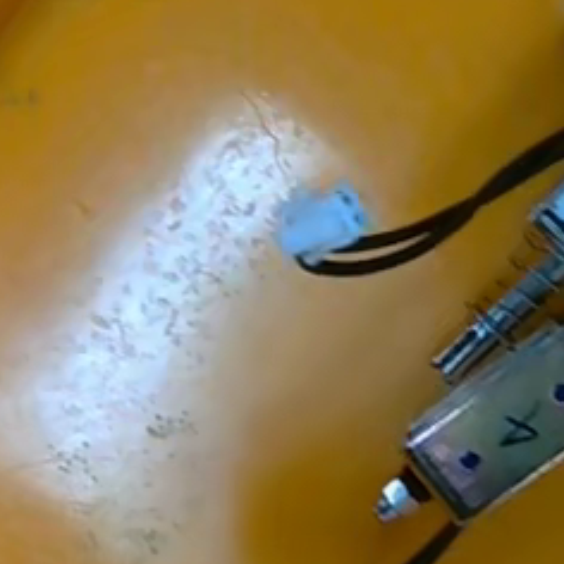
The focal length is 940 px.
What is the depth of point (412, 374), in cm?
14.0
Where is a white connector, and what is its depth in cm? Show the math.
Location: (307, 225)
Endpoints: (281, 240), (360, 200)
Apparent span = √((360 − 281)² + (240 − 200)²) = 89 px
True span ≈ 1.3 cm
Distance = focal length × true span / apparent span = 940 × 1.3 / 89 = 13.7 cm
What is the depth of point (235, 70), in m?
0.14
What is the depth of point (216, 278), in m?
0.14
